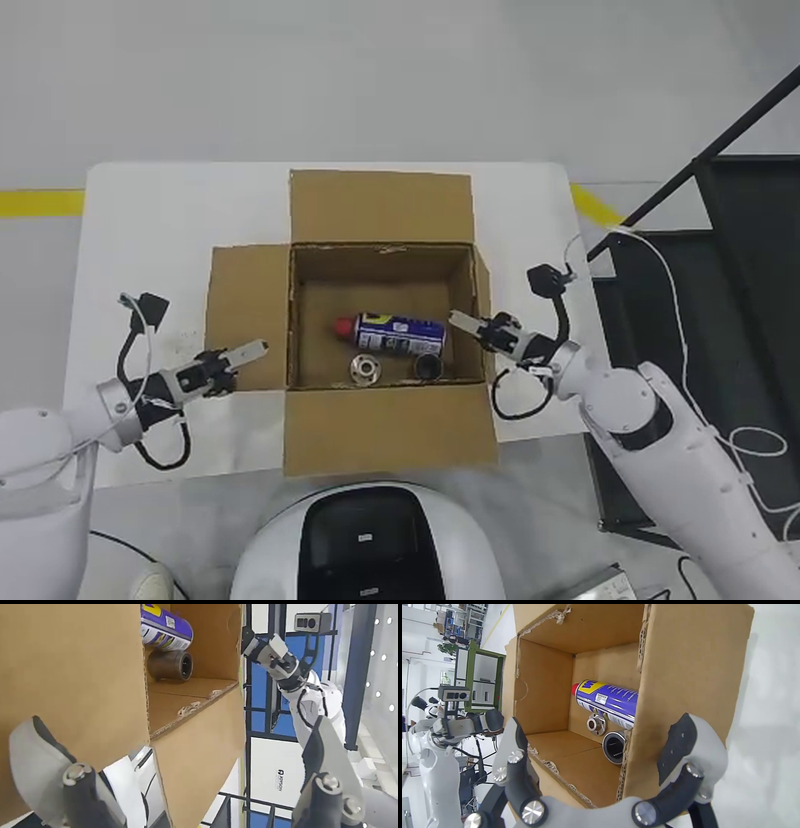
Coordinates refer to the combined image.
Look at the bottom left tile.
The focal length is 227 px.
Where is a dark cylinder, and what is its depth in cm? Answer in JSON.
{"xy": [169, 667], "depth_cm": 40.9}
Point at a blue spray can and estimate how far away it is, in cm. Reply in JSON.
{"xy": [163, 625], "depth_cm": 34.3}
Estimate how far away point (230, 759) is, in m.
0.363
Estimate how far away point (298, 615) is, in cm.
43.7
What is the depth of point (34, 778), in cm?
7.9
